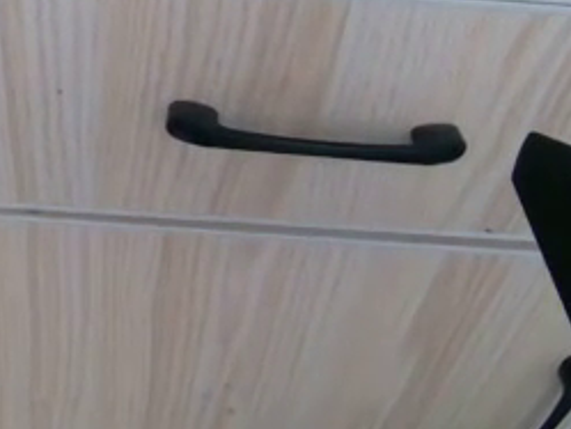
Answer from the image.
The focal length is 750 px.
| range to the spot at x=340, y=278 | 404 mm |
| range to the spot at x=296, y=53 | 300 mm |
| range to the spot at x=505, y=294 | 425 mm |
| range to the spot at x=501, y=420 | 522 mm |
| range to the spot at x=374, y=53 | 305 mm |
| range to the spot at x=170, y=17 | 281 mm |
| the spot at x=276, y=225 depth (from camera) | 370 mm |
